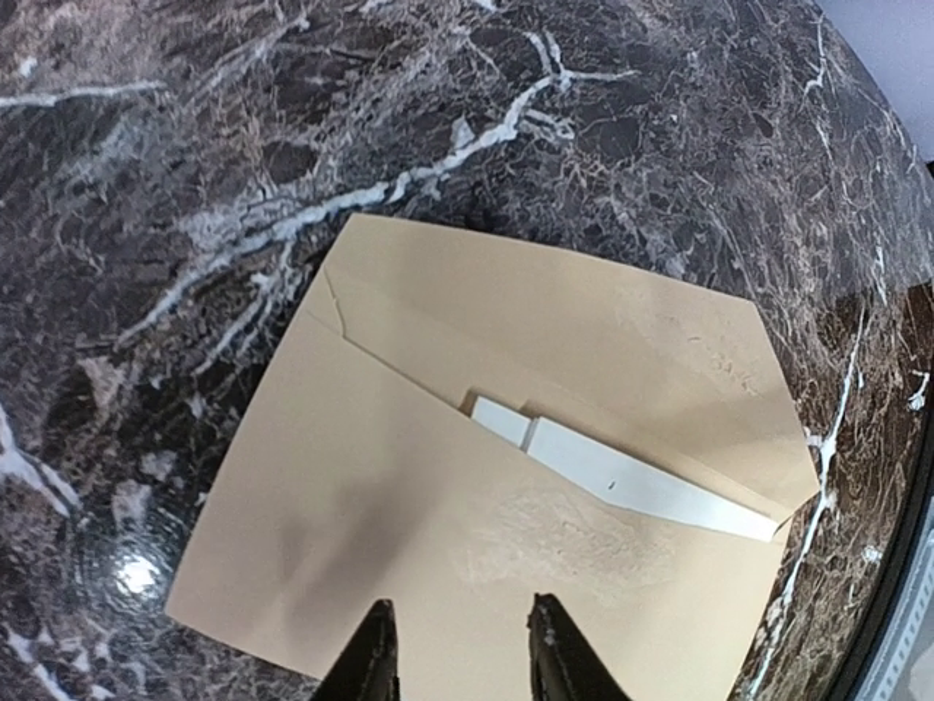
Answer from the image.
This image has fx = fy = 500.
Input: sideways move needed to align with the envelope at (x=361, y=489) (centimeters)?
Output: left 2.8
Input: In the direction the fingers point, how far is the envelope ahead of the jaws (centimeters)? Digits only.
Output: 4.3
